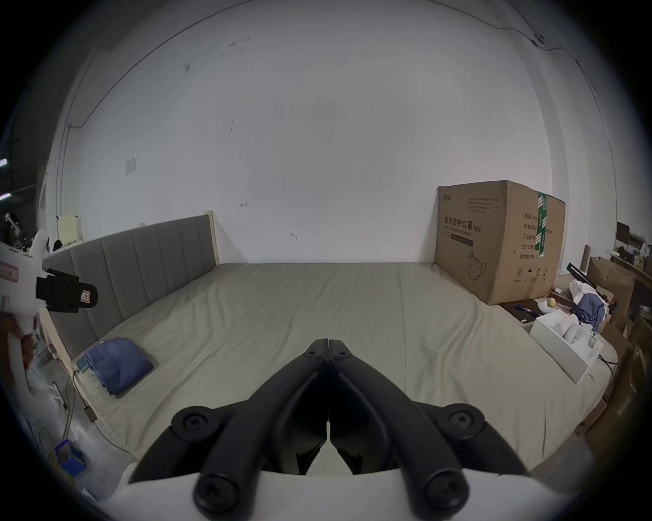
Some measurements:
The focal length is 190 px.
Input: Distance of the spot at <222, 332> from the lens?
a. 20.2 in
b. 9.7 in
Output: a
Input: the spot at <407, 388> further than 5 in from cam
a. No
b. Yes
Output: b
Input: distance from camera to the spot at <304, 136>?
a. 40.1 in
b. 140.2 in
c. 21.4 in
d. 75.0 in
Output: a
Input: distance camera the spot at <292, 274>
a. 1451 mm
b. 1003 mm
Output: b
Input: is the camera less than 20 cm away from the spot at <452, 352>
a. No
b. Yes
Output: a
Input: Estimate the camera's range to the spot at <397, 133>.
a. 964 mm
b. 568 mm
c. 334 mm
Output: a
